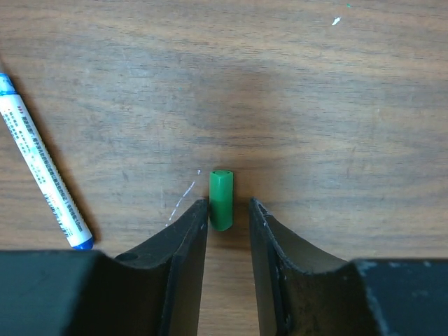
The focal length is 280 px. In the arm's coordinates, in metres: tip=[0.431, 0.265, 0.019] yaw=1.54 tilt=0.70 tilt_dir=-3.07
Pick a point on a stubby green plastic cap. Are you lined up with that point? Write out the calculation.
Stubby green plastic cap: at (221, 178)
Spot straight below the gripper: (226, 205)
Offset right in the picture ≈ -0.001 m
Offset up in the picture ≈ 0.016 m
Picture right, in the arm's axes = (cos(yaw), sin(yaw)) = (cos(1.54), sin(1.54)) = (0.031, 1.000)
Picture up, in the arm's axes = (-sin(yaw), cos(yaw)) = (-1.000, 0.031)
Move = offset right × picture right + offset up × picture up = -0.001 × (0.031, 1.000) + 0.016 × (-1.000, 0.031) = (-0.016, -0.001) m
Target = tip + move = (0.431, 0.265) + (-0.016, -0.001) = (0.415, 0.264) m
Length of the move = √((-0.016)² + (-0.001)²) = 0.016 m
Lined up (within 0.02 m)? 0.016 < 0.02, so yes
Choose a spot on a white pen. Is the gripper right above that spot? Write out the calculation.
White pen: at (12, 110)
Spot straight below the gripper: (226, 205)
Offset right in the picture ≈ -0.109 m
Offset up in the picture ≈ 0.051 m
Picture right, in the arm's axes = (cos(yaw), sin(yaw)) = (cos(1.54), sin(1.54)) = (0.031, 1.000)
Picture up, in the arm's axes = (-sin(yaw), cos(yaw)) = (-1.000, 0.031)
Move = offset right × picture right + offset up × picture up = -0.109 × (0.031, 1.000) + 0.051 × (-1.000, 0.031) = (-0.054, -0.107) m
Target = tip + move = (0.431, 0.265) + (-0.054, -0.107) = (0.377, 0.158) m
Length of the move = √((-0.054)² + (-0.107)²) = 0.120 m
Lined up (within 0.02 m)? 0.120 ≥ 0.02, so no
